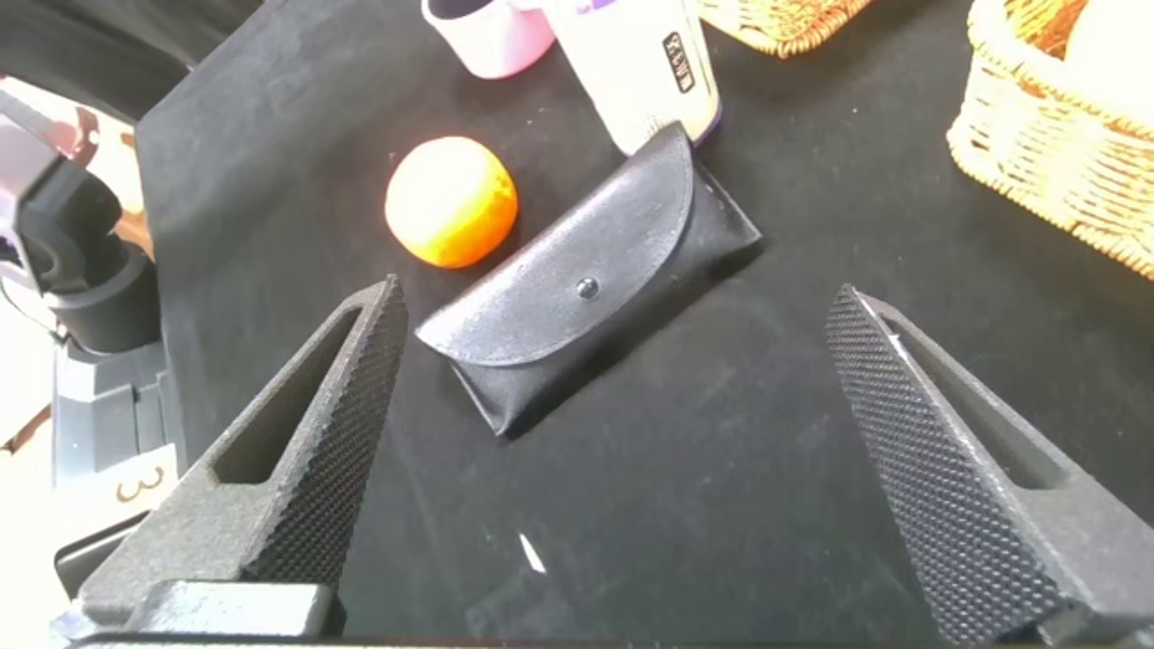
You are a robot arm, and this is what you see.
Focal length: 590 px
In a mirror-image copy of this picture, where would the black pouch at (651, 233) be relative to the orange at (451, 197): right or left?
left
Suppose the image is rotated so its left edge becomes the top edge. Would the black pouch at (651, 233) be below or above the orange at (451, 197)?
below
